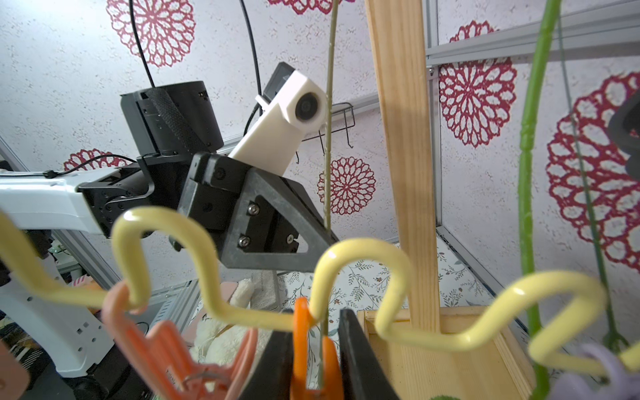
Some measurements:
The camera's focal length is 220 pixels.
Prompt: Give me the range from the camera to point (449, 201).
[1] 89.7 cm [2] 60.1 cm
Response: [2] 60.1 cm

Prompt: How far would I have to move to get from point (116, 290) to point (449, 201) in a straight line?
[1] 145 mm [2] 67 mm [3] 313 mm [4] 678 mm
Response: [4] 678 mm

